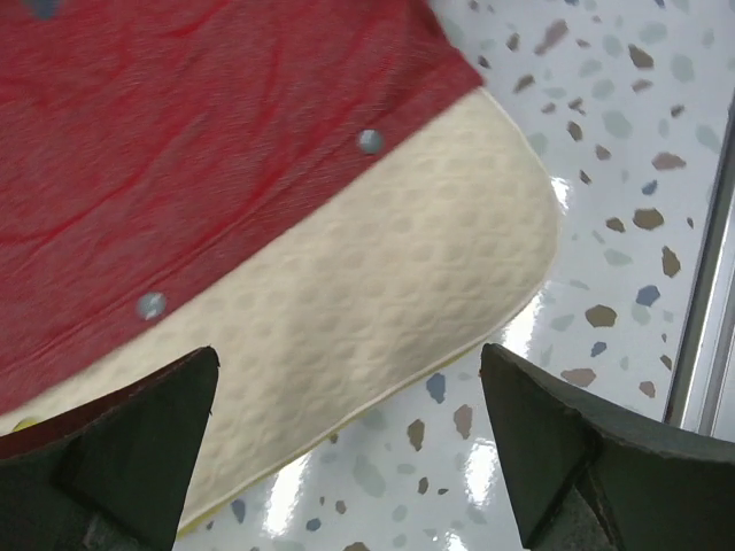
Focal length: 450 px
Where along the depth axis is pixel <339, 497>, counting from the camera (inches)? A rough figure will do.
11 inches or so.
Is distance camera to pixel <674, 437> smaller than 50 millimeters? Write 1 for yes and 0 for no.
0
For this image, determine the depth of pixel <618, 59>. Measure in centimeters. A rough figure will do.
The depth is 30 centimeters.
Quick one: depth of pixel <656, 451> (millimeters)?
Maybe 63 millimeters.
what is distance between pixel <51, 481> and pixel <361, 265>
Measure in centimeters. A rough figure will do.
I'd say 17 centimeters.
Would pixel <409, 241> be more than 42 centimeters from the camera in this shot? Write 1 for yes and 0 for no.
0
